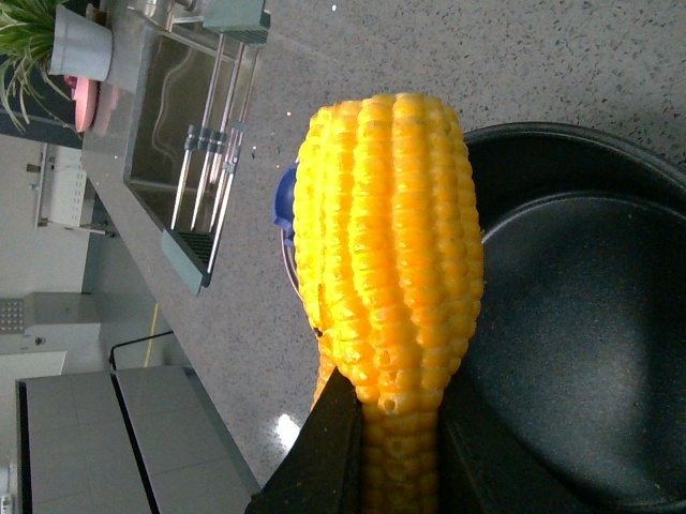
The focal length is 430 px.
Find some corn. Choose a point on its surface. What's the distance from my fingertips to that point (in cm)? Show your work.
Where the fingertips would meet: pixel (377, 358), depth ~ 10.0 cm
Corn: pixel (389, 251), depth ~ 8.1 cm
Ahead = object depth - fingertip depth = 8.1 - 10.0 = -1.9 cm
Right of the fingertips ~ 0.1 cm
Down from the fingertips ~ -2.5 cm
Straight-line distance = sqrt(ahead**2 + right**2 + down**2) = sqrt((-1.9)**2 + 0.1**2 + (-2.5)**2) = 3.1 cm
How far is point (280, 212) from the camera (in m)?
0.32
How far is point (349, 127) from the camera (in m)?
0.09
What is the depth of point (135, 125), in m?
0.94
